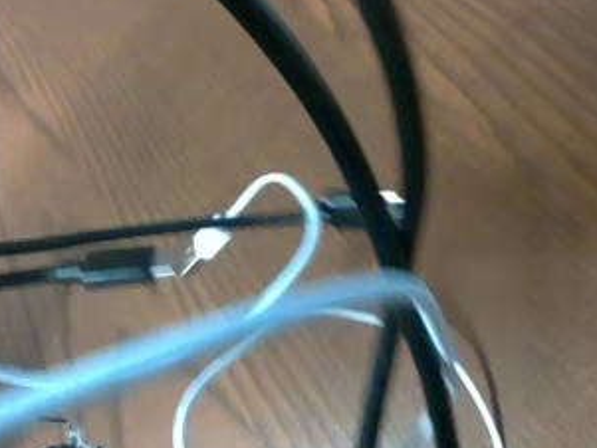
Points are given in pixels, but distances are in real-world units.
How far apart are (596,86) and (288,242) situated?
0.588 feet

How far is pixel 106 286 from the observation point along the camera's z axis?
0.401m

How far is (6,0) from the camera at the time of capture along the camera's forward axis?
613 millimetres

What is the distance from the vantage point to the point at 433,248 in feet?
1.023

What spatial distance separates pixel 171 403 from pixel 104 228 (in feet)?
0.442

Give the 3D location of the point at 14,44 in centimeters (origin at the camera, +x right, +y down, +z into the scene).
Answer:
(-22.9, -14.6, 57.4)

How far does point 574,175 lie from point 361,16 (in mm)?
179

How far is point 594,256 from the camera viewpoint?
273 mm

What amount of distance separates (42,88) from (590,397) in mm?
452

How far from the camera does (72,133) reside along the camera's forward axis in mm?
484

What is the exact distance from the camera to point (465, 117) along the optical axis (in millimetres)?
339

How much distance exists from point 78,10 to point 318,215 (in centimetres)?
31.8

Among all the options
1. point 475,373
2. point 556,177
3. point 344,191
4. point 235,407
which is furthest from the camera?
point 344,191

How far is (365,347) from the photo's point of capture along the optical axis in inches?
11.98

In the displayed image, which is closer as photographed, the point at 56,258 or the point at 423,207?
the point at 423,207

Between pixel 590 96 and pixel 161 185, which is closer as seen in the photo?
pixel 590 96

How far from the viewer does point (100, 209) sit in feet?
1.424

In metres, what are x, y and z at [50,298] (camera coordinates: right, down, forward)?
(-0.150, 0.047, 0.417)

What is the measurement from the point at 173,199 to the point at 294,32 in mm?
132

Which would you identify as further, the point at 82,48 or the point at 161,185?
the point at 82,48

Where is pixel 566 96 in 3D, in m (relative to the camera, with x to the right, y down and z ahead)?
(0.136, -0.065, 0.316)

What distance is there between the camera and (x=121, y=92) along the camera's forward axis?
480 mm

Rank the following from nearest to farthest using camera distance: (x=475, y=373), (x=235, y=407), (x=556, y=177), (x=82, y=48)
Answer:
1. (x=475, y=373)
2. (x=556, y=177)
3. (x=235, y=407)
4. (x=82, y=48)
